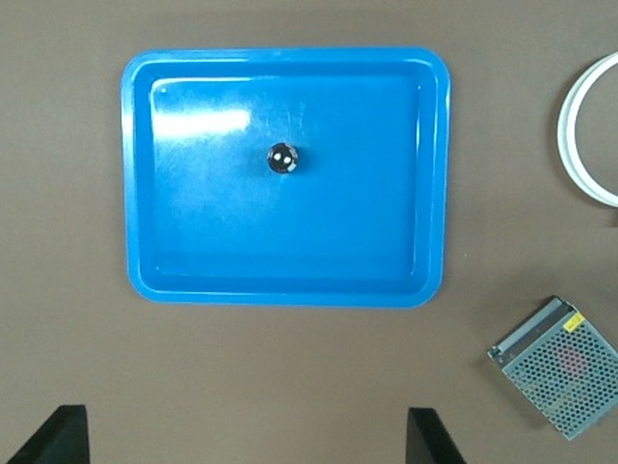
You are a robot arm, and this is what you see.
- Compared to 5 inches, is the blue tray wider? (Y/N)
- Y
